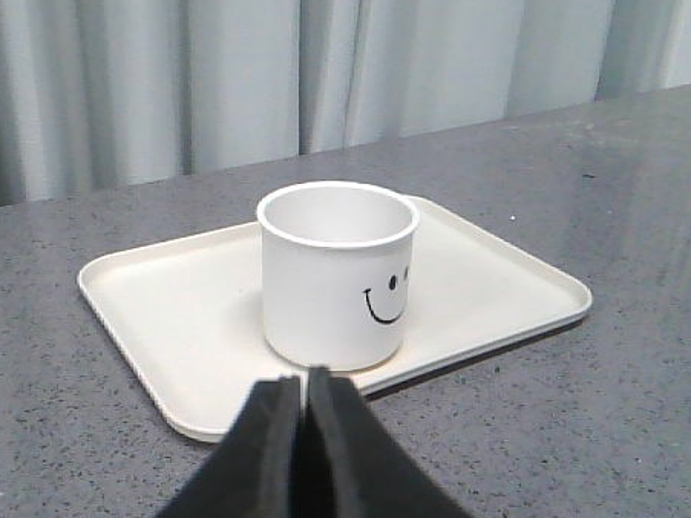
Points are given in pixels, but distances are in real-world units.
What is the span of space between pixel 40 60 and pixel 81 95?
0.196 ft

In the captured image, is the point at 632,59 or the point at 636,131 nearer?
the point at 636,131

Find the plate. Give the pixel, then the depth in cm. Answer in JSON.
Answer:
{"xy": [176, 324], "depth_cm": 47.4}

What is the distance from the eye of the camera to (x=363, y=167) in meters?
0.755

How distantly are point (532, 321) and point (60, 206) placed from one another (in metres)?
0.400

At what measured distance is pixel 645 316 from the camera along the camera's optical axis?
0.522 m

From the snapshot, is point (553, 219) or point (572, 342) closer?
point (572, 342)

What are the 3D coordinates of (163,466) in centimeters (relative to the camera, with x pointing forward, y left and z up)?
(36.4, 8.9, -10.1)

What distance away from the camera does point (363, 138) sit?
830mm

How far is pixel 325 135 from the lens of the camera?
2.635 feet

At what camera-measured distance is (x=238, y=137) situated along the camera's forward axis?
2.475ft

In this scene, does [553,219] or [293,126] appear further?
[293,126]

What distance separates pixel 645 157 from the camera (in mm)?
821

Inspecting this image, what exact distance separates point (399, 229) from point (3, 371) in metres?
0.243

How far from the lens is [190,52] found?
71.0 centimetres

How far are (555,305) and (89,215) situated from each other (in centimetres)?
37.8

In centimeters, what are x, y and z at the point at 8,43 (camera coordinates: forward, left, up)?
(60.1, 27.5, 17.6)

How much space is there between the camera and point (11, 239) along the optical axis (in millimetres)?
573
